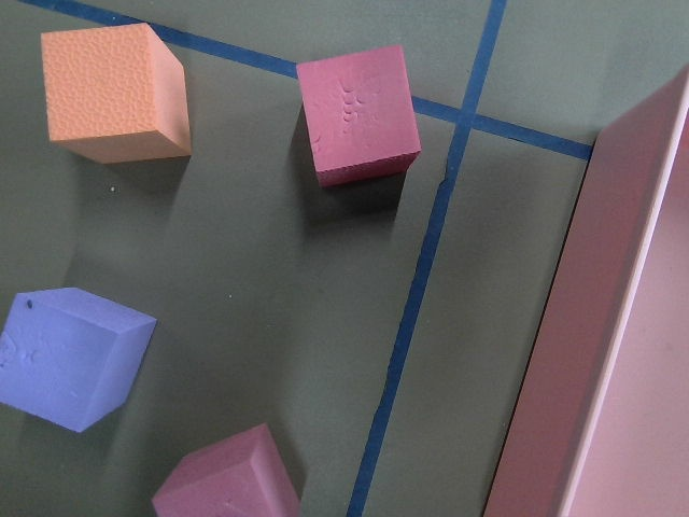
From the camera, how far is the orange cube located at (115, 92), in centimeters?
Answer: about 27.3 centimeters
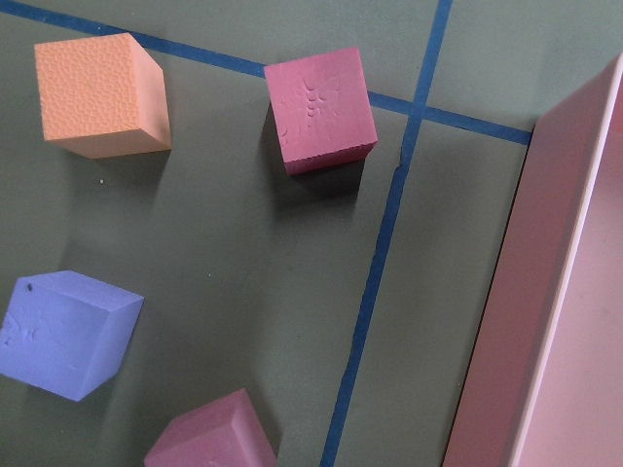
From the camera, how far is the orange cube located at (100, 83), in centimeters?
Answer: about 27.6 centimeters
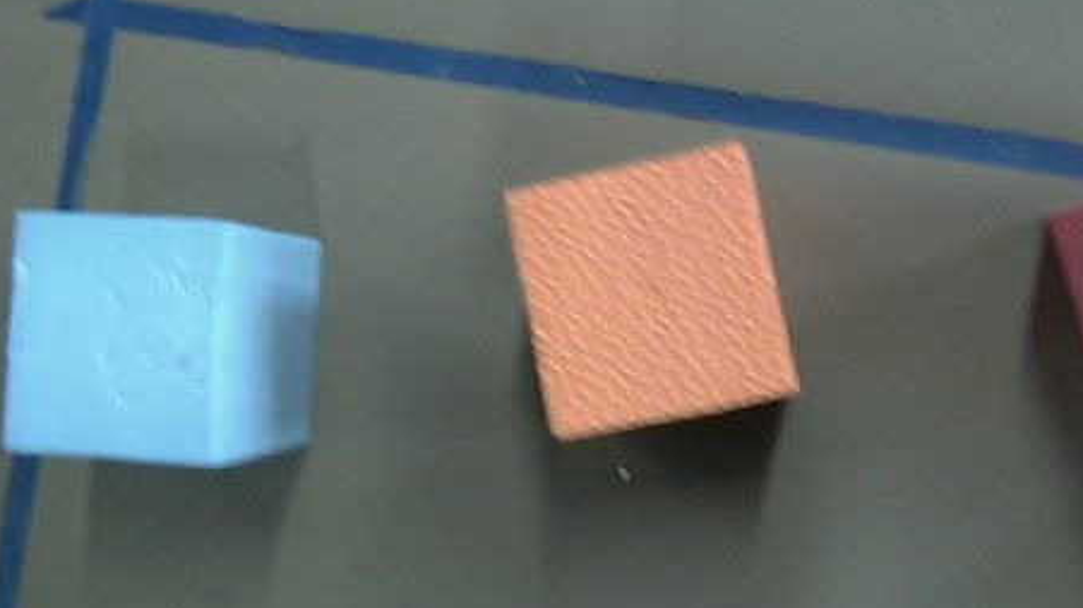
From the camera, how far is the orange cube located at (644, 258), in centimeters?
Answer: about 26.5 centimeters
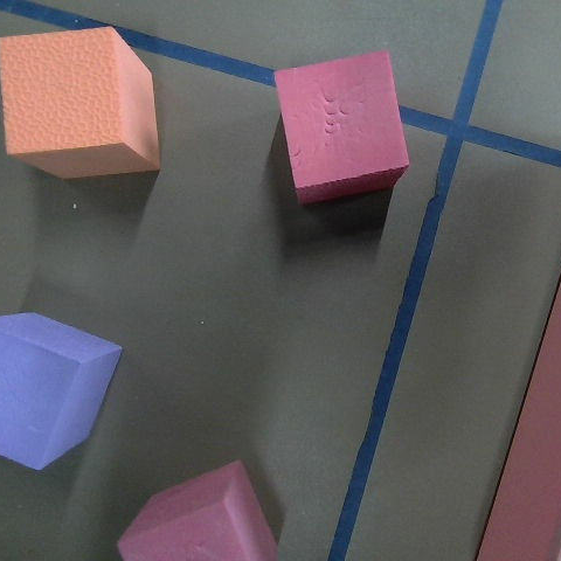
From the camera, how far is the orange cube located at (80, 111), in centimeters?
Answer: about 27.4 centimeters
